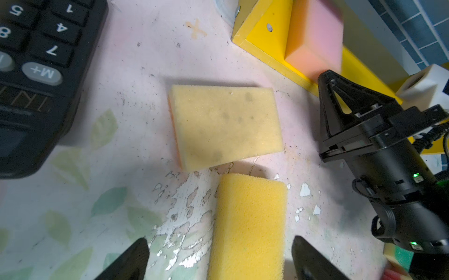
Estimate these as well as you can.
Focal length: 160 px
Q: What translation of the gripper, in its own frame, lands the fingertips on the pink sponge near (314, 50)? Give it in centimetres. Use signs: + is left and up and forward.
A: [-11.7, 10.6, 15.7]
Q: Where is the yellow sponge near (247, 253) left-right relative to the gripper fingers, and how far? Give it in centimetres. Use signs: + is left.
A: -2.6
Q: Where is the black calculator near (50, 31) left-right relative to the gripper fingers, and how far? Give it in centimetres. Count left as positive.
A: 10.6
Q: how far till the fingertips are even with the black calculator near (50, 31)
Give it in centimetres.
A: 6.4
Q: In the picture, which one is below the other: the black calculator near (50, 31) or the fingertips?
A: the fingertips
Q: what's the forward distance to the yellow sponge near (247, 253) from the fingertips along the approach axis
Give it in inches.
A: 1.0
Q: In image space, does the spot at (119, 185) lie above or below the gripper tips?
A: above
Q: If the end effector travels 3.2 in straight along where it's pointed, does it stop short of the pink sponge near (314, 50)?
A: yes
